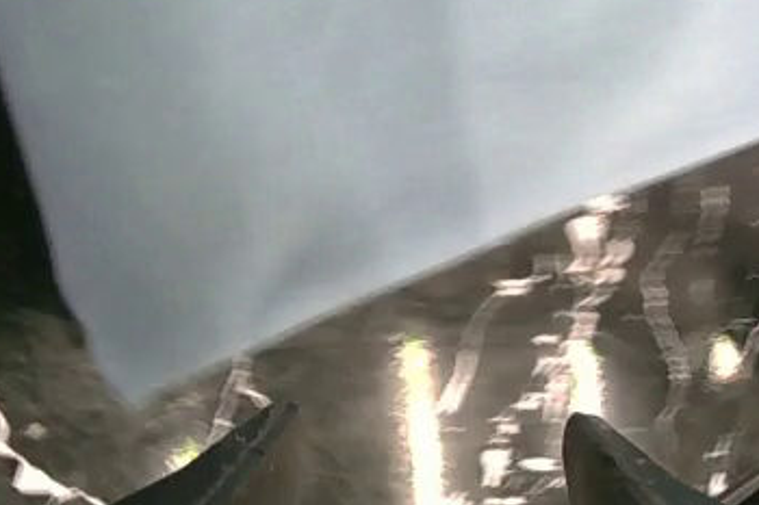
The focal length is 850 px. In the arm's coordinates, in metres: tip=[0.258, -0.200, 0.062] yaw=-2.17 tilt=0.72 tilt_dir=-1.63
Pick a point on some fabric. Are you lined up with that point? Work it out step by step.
Fabric: pixel (317, 42)
Spot straight below the gripper: (291, 312)
Offset right in the image ≈ 0.009 m
Offset up in the image ≈ 0.057 m
Image right, in the arm's axes = (cos(yaw), sin(yaw)) = (cos(-2.17), sin(-2.17)) = (-0.564, -0.826)
Image up, in the arm's axes = (-sin(yaw), cos(yaw)) = (0.826, -0.564)
Move = offset right × image right + offset up × image up = 0.009 × (-0.564, -0.826) + 0.057 × (0.826, -0.564) = (0.042, -0.040) m
New position = tip + move = (0.258, -0.200) + (0.042, -0.040) = (0.300, -0.240) m
Length of the move = √(0.042² + (-0.040)²) = 0.058 m
Lined up (within 0.02 m)? 0.058 ≥ 0.02, so no
